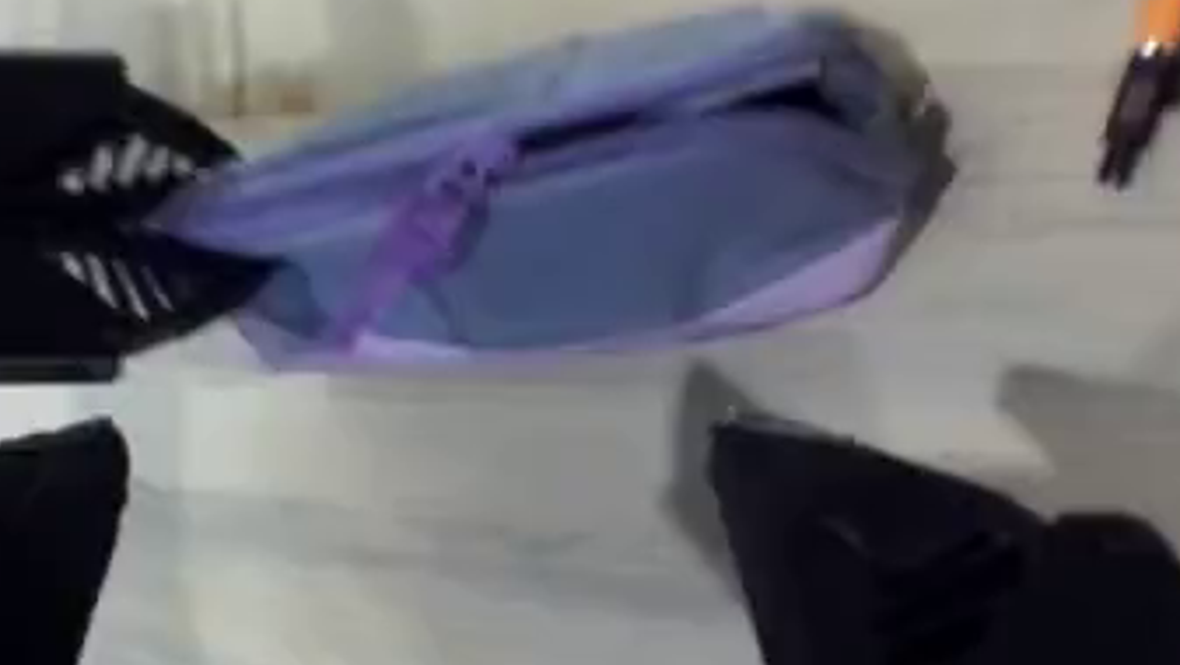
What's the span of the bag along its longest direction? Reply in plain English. Taking its longest dimension, the bag measures about 18.3 cm.
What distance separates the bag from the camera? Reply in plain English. The image puts the bag at a depth of 29.5 cm.
